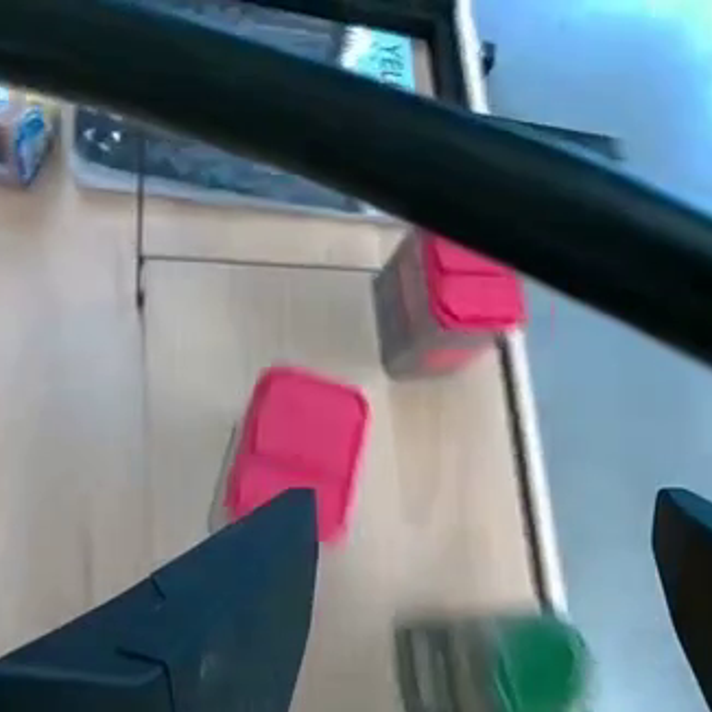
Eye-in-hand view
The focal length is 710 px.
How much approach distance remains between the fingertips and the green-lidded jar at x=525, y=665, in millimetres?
The along-axis distance from the fingertips to the green-lidded jar at x=525, y=665 works out to 110 mm.

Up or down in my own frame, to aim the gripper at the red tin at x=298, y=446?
In the gripper frame, the vertical direction toward the red tin at x=298, y=446 is down.

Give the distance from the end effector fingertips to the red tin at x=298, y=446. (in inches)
The red tin at x=298, y=446 lies roughly 6.7 in from the fingertips.

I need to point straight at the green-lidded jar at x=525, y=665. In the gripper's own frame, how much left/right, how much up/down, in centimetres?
Aligning the claw with the green-lidded jar at x=525, y=665 in the gripper frame takes 2.6 cm right and 12.5 cm down.

